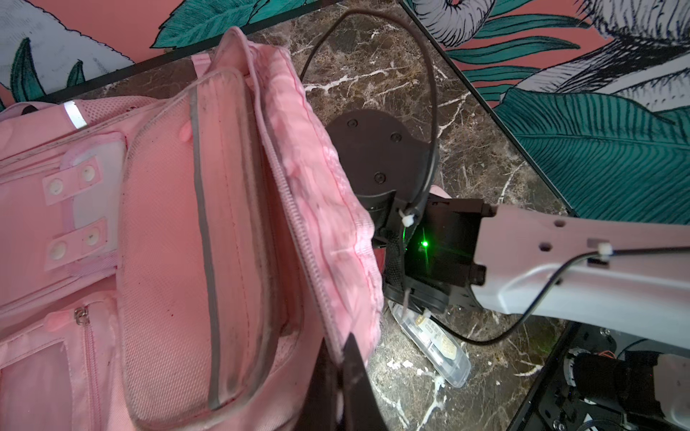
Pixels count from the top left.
what depth is the spot at pixel <477, 212> at
Estimated at 175 mm.
distance camera the spot at pixel <88, 205>
Approximately 233 mm.
distance camera the spot at pixel <504, 198>
460 mm, roughly.
Is the spot at pixel <366, 198> further away from the camera than the spot at pixel <71, 176>? True or false?
False.
Give the 3D distance separating the spot at pixel <88, 205> and the spot at pixel <504, 198>.
Roughly 602 mm.
distance camera the spot at pixel <104, 280>
I'd say 226 mm.
Compute the depth of the spot at pixel <121, 320> in camera coordinates.
Estimated at 170 mm.
how far is it the spot at pixel <121, 320> to the spot at pixel <366, 198>
They're about 189 mm apart.
